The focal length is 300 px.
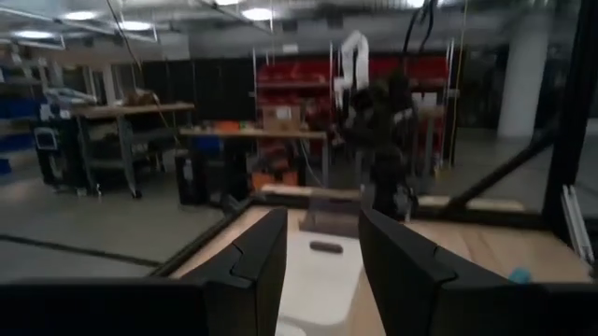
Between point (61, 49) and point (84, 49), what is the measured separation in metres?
0.344

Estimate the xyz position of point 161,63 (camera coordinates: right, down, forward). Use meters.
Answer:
(-1.842, -1.426, 3.956)

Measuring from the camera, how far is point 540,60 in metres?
3.939

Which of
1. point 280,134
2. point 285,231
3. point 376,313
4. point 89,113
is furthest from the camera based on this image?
point 89,113

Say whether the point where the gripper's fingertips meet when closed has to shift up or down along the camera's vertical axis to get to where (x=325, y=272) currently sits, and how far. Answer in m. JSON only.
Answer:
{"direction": "down", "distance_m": 0.151}

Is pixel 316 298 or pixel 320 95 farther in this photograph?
pixel 320 95

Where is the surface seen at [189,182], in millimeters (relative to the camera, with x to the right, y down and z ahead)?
(-1282, 130, 3460)

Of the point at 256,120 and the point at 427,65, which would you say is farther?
the point at 427,65

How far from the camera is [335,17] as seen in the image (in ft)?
13.286

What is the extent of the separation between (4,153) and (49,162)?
0.957 metres

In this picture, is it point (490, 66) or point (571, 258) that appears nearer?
point (571, 258)

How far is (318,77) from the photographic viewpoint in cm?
395.7

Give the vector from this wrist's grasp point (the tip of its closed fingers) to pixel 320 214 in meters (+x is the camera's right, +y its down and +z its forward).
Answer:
(0.041, 0.092, 0.669)

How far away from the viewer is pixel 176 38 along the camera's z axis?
13.914 feet

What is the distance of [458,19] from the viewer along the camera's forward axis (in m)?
4.051

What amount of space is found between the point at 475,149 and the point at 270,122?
3025mm

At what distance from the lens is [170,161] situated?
4.319 m

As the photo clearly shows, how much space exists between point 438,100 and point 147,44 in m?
4.024

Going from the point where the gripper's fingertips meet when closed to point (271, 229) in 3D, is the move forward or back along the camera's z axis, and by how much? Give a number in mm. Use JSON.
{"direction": "back", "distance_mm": 25}

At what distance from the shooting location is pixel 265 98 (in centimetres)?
401.4

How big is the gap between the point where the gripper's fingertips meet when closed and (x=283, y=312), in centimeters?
38.2

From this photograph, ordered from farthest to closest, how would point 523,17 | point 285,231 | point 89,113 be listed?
point 523,17 → point 89,113 → point 285,231

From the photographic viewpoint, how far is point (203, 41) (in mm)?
4218

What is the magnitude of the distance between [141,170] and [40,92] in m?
1.706

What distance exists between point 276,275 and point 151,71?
459.4 cm

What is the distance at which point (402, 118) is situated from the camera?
52.6cm

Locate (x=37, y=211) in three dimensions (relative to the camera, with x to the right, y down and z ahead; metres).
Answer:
(-2.912, 0.446, 3.309)
